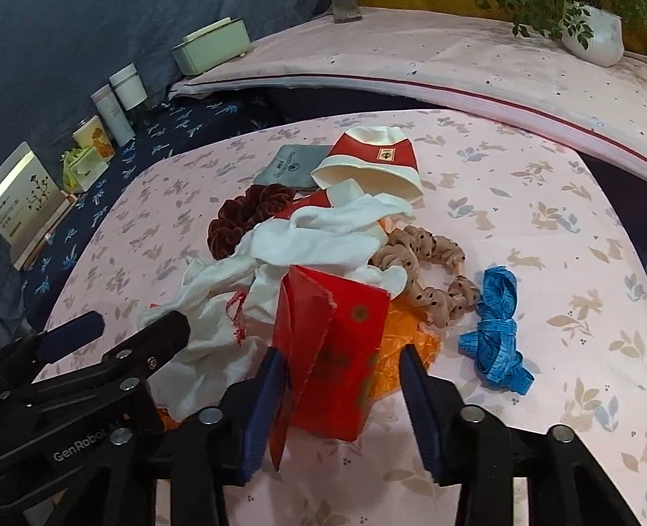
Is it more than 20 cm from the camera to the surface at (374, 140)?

Yes

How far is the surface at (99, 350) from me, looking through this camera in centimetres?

24.7 cm

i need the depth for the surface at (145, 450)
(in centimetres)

6.4 cm

